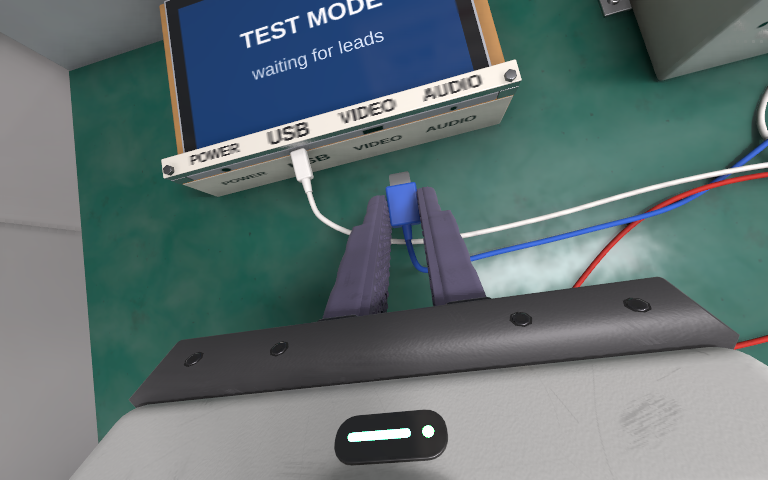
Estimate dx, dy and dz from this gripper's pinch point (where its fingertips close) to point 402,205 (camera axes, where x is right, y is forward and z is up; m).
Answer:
(-0.001, -0.003, 0.001)

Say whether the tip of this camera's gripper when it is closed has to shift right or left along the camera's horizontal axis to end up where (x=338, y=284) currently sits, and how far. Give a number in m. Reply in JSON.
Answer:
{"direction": "left", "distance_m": 0.031}

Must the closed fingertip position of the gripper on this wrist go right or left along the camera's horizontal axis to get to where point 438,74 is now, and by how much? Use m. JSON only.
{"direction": "right", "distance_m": 0.026}

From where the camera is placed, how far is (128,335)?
0.966 ft

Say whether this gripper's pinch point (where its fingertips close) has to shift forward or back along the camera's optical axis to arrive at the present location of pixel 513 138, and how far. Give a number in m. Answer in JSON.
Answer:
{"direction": "forward", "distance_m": 0.054}

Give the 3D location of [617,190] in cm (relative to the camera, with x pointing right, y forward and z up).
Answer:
(18.7, 24.5, 4.0)

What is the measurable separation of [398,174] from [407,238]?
0.045 metres

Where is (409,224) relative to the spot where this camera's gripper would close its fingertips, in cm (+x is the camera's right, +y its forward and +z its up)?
(0.4, -0.2, -1.1)

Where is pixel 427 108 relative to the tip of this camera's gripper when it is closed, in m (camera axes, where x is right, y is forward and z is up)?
(0.017, 0.007, 0.070)

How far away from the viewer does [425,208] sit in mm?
167

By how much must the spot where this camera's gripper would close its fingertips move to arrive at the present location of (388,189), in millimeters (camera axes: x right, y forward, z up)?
(-10, 0, 12)

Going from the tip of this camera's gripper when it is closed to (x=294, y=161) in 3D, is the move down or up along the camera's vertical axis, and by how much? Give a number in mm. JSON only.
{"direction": "up", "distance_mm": 37}

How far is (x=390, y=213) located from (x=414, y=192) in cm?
2.1

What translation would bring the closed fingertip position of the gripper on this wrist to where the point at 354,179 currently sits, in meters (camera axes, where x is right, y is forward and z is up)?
(-0.040, 0.071, 0.033)

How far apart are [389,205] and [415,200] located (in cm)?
1.8

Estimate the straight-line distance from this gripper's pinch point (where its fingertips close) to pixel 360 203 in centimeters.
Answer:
7.7

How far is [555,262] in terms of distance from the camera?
0.808 ft

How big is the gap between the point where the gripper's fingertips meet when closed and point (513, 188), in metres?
0.110

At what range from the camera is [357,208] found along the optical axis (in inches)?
10.80

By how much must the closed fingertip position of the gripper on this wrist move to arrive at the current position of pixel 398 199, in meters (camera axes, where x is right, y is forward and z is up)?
(-0.004, -0.002, 0.005)
